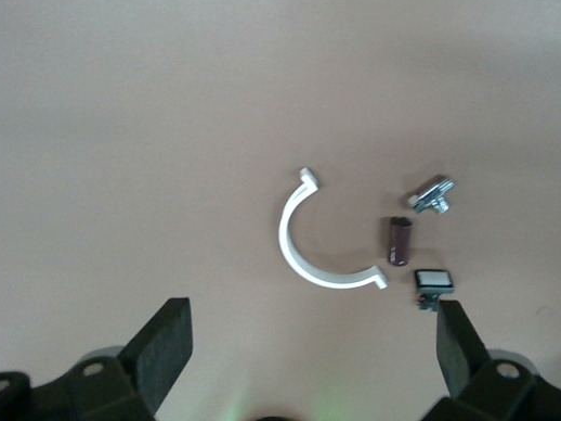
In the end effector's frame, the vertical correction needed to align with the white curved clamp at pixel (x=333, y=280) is 5.3 in down.
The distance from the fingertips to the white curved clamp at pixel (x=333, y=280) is 17.0 in.
